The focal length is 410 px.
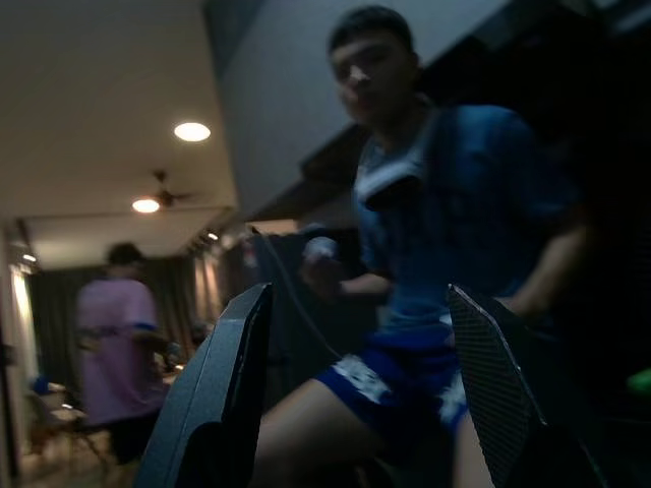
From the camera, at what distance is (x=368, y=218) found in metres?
0.930

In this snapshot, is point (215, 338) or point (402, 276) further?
point (402, 276)

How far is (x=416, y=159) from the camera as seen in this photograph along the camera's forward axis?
0.797 meters

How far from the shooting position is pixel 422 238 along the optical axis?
2.743 ft

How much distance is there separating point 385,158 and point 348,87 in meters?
0.163

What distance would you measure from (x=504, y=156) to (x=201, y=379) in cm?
76.2

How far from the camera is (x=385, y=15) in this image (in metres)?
0.787

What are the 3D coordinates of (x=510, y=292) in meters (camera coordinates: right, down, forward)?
(0.327, 0.103, 0.736)

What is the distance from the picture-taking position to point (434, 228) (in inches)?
31.98

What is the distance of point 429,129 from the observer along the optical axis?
79.3 cm

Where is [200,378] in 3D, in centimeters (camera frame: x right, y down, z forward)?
(-2.3, 2.6, 7.4)

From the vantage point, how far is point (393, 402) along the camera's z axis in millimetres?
741

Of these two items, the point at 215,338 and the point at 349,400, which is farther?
the point at 349,400

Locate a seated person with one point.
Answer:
[427, 255]

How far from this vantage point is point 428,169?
31.56 inches

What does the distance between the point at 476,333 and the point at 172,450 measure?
66 millimetres
